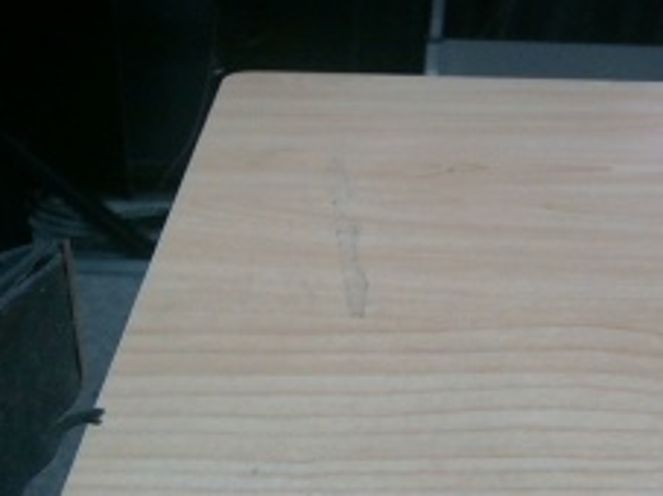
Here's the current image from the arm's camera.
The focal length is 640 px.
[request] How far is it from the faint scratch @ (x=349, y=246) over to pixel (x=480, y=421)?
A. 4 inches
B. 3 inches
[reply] A
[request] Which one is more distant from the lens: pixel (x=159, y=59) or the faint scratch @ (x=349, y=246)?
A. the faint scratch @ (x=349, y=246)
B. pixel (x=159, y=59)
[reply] B
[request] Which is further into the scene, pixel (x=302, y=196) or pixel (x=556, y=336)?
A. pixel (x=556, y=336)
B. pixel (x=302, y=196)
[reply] B
